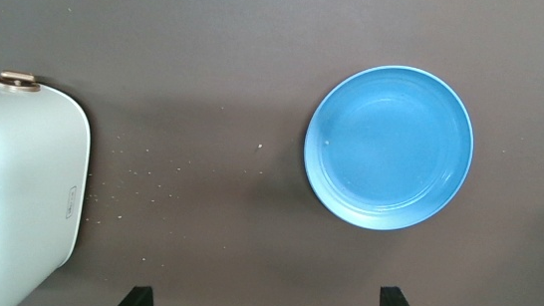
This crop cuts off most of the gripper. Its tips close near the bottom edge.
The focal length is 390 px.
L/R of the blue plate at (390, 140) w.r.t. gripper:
right
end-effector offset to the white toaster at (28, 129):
8.8 inches left, then 2.5 inches up, then 7.1 inches forward
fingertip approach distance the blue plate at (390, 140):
12.1 inches
